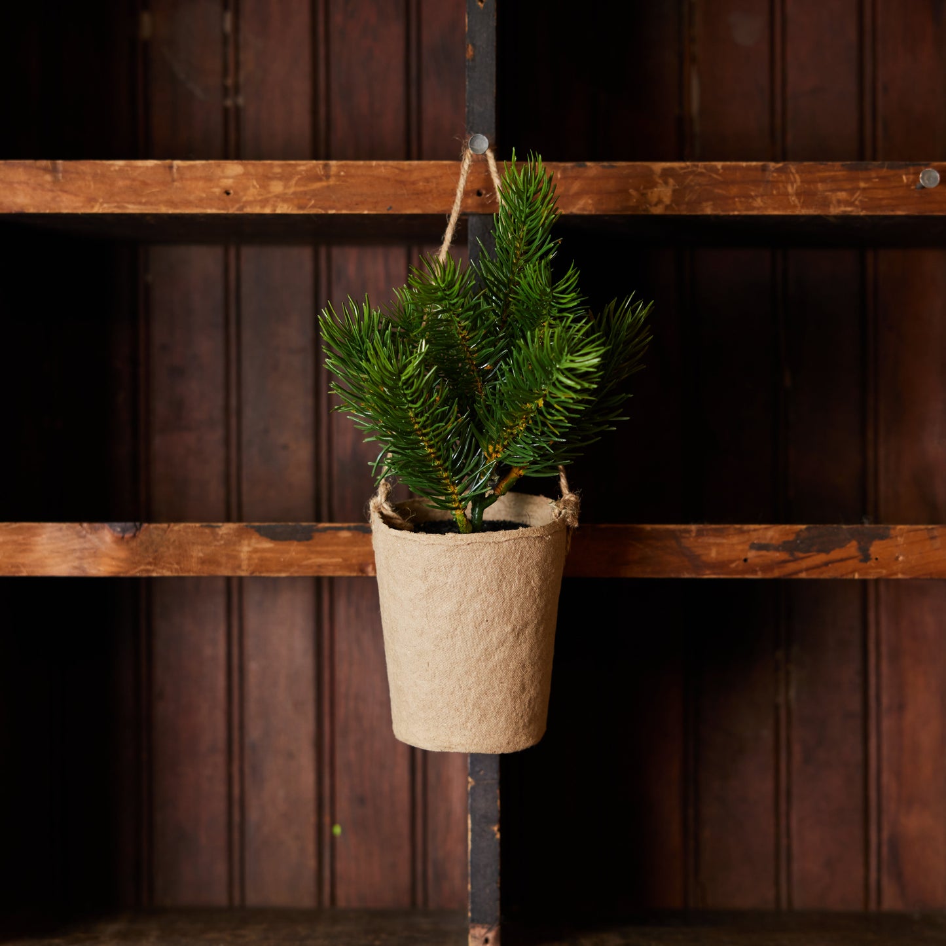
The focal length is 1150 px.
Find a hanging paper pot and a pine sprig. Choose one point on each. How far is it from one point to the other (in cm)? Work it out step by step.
Hanging paper pot: at (471, 622), depth ≈ 40.7 cm
Pine sprig: at (487, 363), depth ≈ 41.2 cm
Offset in the image plane ≈ 9.3 cm
Depth offset = 41.2 − 40.7 = 0.5 cm
Distance = √(offset in the image plane² + depth offset²) = √(9.3² + 0.5²) = 9.3 cm
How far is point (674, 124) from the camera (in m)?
0.571
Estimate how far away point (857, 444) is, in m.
0.574
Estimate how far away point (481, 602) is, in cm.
40.5
